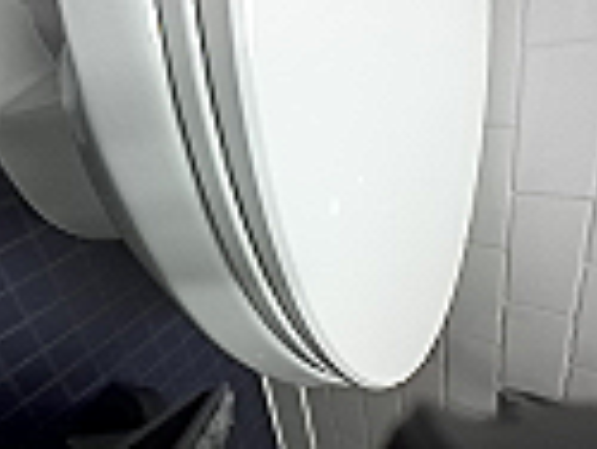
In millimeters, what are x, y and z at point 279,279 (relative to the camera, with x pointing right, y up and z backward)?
(-10, -30, -229)

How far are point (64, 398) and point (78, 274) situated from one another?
0.615 feet

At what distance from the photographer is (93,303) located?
2.069ft

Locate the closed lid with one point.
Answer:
[360, 155]

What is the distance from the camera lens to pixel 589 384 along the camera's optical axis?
555mm

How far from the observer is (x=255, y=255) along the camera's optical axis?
225mm

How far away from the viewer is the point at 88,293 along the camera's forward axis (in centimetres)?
62.1

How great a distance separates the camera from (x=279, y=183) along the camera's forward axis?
0.697ft

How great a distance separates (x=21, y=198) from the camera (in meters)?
0.533

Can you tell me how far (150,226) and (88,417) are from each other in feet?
1.853

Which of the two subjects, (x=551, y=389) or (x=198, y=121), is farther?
(x=551, y=389)

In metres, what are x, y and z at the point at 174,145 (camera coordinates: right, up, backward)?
(-0.060, 0.038, -0.204)

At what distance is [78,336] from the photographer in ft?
2.025

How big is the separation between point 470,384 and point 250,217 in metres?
0.595

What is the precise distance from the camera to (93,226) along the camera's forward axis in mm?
540

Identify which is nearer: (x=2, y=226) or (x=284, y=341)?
(x=284, y=341)

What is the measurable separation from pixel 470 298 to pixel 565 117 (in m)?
0.264

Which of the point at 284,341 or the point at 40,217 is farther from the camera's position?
the point at 40,217
